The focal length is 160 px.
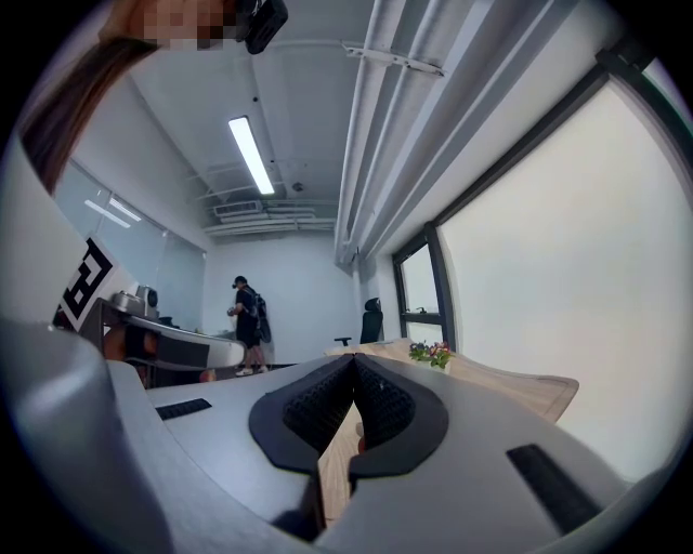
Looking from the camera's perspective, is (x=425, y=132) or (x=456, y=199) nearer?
(x=425, y=132)

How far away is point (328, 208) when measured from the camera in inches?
121.05

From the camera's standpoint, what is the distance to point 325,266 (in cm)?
318.0

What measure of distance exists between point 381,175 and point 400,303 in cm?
158.6

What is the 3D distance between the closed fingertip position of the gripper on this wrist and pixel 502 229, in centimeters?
116.6

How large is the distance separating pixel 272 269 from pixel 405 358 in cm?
291.4

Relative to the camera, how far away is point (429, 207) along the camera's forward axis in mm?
1158

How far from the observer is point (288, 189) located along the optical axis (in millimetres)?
2676

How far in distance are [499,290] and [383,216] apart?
4.216 ft

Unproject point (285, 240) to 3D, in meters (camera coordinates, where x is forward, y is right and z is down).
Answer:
(3.172, -1.433, -0.722)

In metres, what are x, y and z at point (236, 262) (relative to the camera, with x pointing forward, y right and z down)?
(2.902, -2.414, -0.273)

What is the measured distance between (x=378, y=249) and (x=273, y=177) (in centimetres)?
212.4

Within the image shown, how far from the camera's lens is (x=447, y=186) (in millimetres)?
908

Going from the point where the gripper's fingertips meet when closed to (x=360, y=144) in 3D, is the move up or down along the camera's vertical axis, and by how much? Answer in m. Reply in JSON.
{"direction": "up", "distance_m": 0.817}

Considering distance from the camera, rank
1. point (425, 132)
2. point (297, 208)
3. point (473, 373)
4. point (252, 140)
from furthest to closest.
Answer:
1. point (297, 208)
2. point (252, 140)
3. point (425, 132)
4. point (473, 373)

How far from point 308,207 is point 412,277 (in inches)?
91.43

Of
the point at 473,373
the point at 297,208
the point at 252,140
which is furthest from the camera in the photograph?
the point at 297,208

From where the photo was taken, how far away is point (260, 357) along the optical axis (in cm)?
254.6

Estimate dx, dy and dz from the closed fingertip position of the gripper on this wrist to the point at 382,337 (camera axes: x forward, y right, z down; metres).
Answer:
(1.939, 0.371, 0.751)

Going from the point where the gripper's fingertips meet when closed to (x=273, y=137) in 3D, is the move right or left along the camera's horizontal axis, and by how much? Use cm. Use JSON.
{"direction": "left", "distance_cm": 107.0}

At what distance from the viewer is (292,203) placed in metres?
2.856

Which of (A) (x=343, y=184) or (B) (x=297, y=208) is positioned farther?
(B) (x=297, y=208)

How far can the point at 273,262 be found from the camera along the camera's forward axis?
303.6 centimetres

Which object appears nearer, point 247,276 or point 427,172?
point 427,172

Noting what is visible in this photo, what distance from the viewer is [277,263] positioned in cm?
304.7

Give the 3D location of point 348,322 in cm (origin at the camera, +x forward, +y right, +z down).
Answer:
(299.5, -12.8, 88.9)

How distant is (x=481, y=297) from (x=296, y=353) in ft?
9.654
